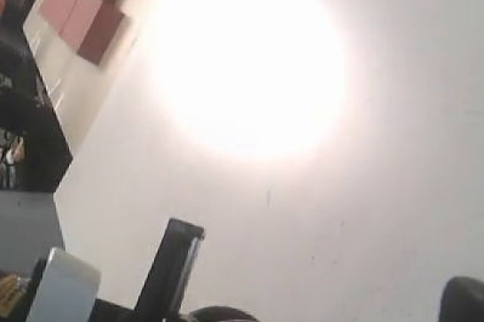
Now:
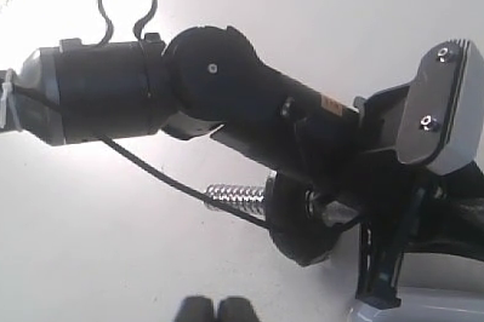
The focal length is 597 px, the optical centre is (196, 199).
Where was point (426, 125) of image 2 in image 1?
moved
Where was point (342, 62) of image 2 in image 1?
out of view
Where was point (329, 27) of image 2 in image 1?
out of view
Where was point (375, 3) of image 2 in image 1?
out of view
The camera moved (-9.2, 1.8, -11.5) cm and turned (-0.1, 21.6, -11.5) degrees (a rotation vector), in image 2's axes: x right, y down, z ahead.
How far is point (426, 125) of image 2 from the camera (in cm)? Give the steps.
Same point in image 1: it moved, so can't triangulate
Depth ≈ 29.3 cm
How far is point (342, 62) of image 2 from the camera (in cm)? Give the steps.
Same point in image 1: out of view, so can't triangulate
Depth ≈ 57.8 cm
